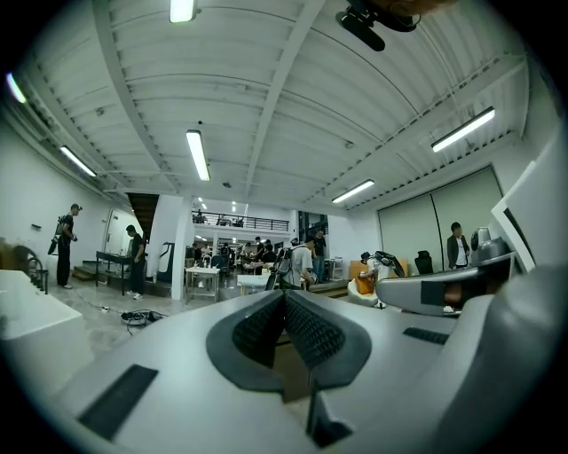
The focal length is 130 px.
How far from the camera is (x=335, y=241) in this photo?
18.123 feet

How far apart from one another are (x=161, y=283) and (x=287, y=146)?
4.42m

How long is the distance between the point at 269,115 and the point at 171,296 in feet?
14.04

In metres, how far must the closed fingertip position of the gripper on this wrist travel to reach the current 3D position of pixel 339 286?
4.87

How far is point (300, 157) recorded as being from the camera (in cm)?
239.5

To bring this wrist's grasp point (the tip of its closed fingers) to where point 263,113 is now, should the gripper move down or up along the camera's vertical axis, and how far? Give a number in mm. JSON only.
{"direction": "up", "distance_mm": 1457}

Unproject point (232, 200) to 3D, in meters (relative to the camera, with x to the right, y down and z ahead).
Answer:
(-1.455, -0.717, 3.757)

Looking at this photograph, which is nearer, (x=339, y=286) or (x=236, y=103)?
(x=236, y=103)

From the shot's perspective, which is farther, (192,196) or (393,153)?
(192,196)

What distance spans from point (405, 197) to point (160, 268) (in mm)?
7412

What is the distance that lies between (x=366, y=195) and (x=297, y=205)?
2271 millimetres

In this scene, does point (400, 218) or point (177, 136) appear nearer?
point (177, 136)

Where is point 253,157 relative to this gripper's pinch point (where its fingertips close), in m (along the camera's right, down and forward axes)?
(-0.522, -1.238, 2.058)

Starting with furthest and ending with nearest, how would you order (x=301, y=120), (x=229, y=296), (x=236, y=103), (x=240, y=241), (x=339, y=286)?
(x=240, y=241)
(x=339, y=286)
(x=229, y=296)
(x=301, y=120)
(x=236, y=103)

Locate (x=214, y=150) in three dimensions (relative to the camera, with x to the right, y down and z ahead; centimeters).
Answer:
(-125.5, -137.8, 212.6)

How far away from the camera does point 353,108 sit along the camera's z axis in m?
1.33

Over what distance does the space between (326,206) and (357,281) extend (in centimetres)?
280.1

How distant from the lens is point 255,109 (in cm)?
143.7

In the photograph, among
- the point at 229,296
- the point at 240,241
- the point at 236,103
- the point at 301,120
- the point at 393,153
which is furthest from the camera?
the point at 240,241

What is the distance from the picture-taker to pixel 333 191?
368.9cm

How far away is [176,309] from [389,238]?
6054mm

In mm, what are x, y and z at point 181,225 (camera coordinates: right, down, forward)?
(-2671, 8, 3065)

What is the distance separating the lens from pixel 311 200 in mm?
4374

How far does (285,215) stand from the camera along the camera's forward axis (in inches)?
252.28

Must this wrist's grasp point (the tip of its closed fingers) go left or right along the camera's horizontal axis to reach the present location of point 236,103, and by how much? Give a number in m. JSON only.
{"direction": "left", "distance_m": 0.602}

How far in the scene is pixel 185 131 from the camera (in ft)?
5.32

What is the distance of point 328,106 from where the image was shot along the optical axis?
136.5cm
